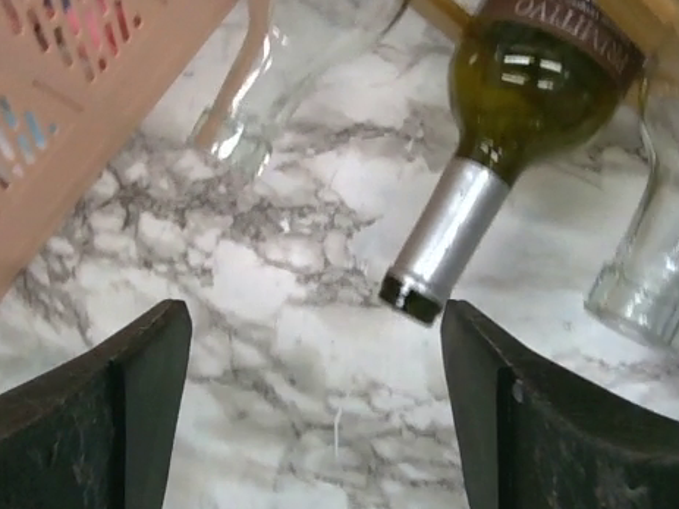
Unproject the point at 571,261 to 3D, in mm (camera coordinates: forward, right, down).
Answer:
(334, 122, 4)

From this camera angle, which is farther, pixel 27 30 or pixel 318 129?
pixel 318 129

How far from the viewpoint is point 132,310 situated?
0.40 m

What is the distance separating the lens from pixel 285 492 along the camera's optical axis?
354mm

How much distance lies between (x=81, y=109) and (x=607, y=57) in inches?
11.36

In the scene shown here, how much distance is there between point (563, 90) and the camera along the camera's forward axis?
0.25m

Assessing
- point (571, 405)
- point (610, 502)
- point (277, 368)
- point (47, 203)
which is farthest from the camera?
point (47, 203)

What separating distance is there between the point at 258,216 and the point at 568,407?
1.032ft

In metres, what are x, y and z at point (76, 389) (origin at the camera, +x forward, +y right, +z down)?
(0.093, -0.038, 0.020)

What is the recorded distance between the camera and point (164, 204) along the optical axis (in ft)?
1.33

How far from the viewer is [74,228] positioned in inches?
16.53

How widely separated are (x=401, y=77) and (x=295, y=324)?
0.521 feet

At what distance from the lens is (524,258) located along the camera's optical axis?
341 millimetres

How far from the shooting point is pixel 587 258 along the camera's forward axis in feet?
1.09

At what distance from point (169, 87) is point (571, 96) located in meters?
0.27

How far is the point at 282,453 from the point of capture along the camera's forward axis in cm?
35.8

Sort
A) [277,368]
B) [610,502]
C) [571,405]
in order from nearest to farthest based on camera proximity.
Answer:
[610,502], [571,405], [277,368]

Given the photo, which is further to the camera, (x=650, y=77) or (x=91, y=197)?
(x=91, y=197)

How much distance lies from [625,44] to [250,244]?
230 mm

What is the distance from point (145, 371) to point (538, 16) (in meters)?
0.20

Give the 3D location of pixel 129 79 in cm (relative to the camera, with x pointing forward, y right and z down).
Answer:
(38.8, -12.9, -10.8)

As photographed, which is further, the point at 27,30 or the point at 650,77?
the point at 27,30

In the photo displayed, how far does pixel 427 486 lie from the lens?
33.5 centimetres
